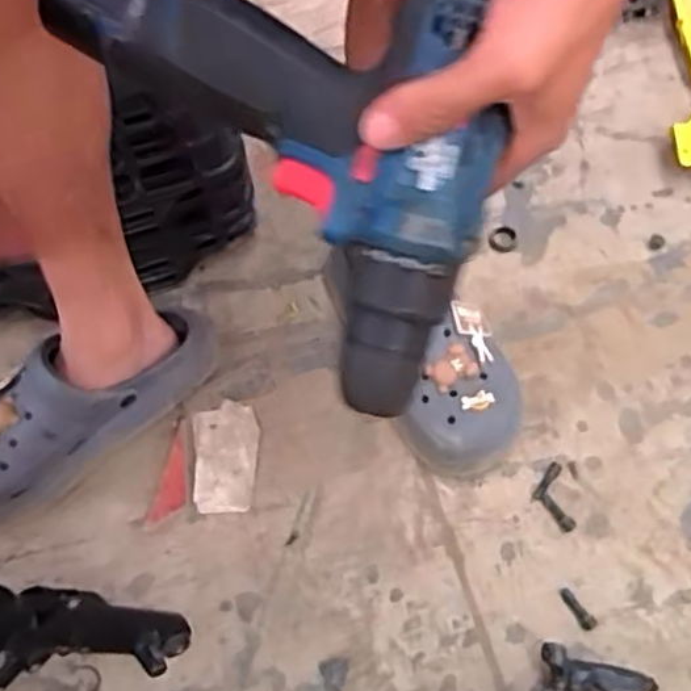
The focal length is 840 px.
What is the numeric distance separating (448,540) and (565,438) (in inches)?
5.72

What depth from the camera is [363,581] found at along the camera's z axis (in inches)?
27.34

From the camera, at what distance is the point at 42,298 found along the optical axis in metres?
0.812

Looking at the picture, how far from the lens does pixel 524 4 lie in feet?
0.996

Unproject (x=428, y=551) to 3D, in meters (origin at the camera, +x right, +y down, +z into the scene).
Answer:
(0.071, 0.173, 0.702)

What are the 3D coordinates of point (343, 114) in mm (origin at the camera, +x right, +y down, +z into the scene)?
(0, -94, 348)

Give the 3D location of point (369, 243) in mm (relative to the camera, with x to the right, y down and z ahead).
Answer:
(10, -42, 346)

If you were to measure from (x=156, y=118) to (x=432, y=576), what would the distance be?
455 millimetres

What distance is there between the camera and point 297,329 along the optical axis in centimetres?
82.9

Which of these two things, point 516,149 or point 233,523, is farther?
point 233,523

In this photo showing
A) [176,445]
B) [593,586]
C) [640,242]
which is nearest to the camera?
[593,586]

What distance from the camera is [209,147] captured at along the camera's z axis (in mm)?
778

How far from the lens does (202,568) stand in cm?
71.0

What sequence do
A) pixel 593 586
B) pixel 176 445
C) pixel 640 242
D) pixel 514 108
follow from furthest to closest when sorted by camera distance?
pixel 640 242 > pixel 176 445 > pixel 593 586 > pixel 514 108

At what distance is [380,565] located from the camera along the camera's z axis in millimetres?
699

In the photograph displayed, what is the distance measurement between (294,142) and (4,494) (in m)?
0.485

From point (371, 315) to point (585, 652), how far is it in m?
0.424

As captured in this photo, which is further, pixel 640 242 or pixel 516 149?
pixel 640 242

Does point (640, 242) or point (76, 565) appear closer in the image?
point (76, 565)

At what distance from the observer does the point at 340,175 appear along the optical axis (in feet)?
1.153

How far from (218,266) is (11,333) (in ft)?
0.705

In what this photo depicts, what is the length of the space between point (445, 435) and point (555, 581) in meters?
0.150

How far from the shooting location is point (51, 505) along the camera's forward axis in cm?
74.1
